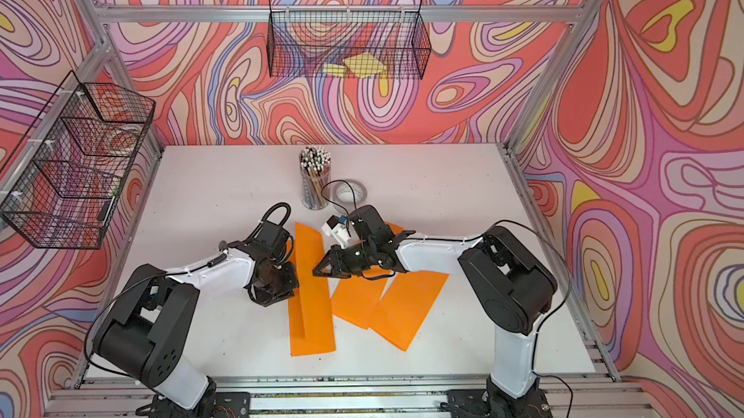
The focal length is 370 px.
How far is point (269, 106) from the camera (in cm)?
115.4
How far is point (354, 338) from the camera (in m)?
0.847
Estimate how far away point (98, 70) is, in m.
0.892
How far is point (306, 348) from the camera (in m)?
0.830
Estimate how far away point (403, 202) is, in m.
1.087
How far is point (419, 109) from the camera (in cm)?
117.0
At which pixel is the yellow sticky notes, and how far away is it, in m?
(362, 64), 0.931 m
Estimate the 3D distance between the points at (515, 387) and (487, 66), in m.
0.817
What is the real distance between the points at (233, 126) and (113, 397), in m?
0.780
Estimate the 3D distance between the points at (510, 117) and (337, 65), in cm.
68.2
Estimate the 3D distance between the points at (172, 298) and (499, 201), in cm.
96.0
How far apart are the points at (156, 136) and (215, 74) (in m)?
0.322
